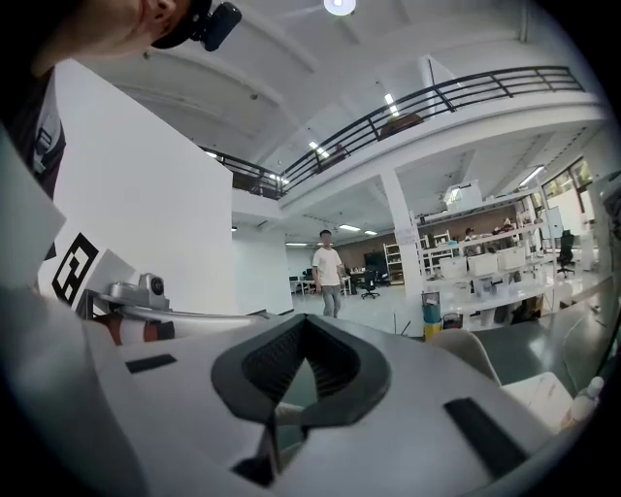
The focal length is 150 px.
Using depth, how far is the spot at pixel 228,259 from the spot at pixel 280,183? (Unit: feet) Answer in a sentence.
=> The estimated distance from the spot at pixel 280,183 to the spot at pixel 228,259 is 10.6 feet.
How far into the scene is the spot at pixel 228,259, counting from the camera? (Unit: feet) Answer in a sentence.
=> Along the camera's viewing axis, the spot at pixel 228,259 is 3.2 feet out.
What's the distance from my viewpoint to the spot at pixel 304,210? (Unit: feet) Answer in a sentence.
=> The photo places the spot at pixel 304,210 at a depth of 10.0 feet.
